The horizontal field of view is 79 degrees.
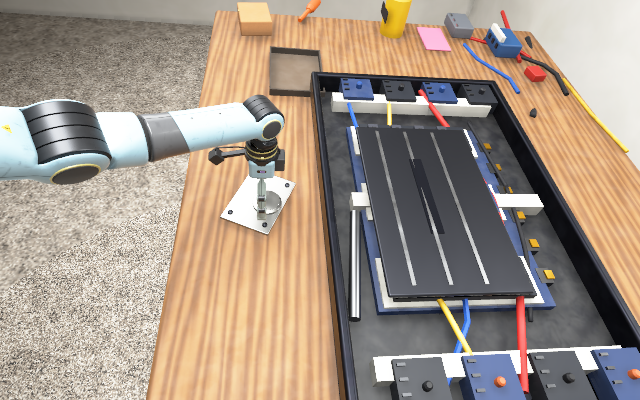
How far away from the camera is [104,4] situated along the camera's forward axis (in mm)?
2651

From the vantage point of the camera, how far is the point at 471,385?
2.195ft

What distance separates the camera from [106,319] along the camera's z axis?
1.460 metres

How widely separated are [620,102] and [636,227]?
0.910 metres

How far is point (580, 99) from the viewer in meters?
1.348

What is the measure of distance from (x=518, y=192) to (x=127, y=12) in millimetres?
2798

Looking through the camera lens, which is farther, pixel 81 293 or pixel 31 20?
pixel 31 20

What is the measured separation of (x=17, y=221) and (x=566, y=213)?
2023 millimetres

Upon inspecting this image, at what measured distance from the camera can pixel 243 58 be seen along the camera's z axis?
1.300 m

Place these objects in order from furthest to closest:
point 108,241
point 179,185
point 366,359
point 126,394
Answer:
point 179,185
point 108,241
point 126,394
point 366,359

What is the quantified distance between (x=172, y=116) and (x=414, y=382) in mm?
587

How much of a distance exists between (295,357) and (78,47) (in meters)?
2.632

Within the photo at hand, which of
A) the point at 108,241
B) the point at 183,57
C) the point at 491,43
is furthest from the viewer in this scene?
the point at 183,57

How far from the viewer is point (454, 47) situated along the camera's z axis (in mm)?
1496

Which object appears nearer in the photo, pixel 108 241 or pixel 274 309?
pixel 274 309

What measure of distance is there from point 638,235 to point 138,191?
1870 millimetres

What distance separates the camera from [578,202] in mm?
1050

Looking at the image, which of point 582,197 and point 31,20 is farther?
point 31,20

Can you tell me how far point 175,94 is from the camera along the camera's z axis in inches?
90.72

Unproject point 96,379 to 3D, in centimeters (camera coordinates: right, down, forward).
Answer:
(-76.1, 61.1, 133.3)

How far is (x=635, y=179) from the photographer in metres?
1.133

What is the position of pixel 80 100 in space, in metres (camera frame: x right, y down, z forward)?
(-1.337, -0.555, 2.185)

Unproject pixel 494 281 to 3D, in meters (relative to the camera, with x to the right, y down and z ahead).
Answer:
(0.348, 0.163, 0.781)
